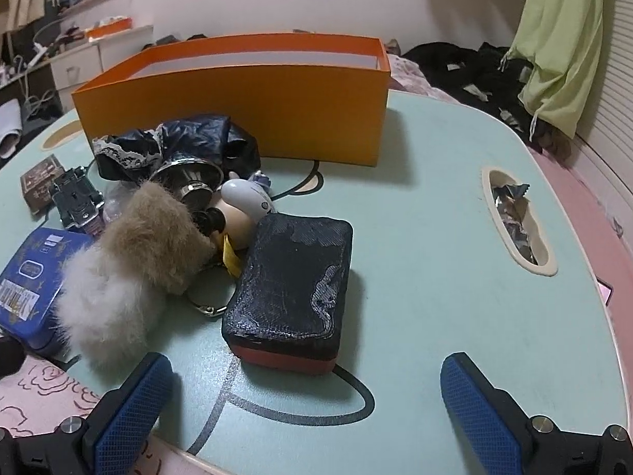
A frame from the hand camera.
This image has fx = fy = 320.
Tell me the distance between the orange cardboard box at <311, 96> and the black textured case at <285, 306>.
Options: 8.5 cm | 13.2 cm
13.2 cm
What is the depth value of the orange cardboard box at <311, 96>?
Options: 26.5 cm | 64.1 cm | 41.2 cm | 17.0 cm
17.0 cm
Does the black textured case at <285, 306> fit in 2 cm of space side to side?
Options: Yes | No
No
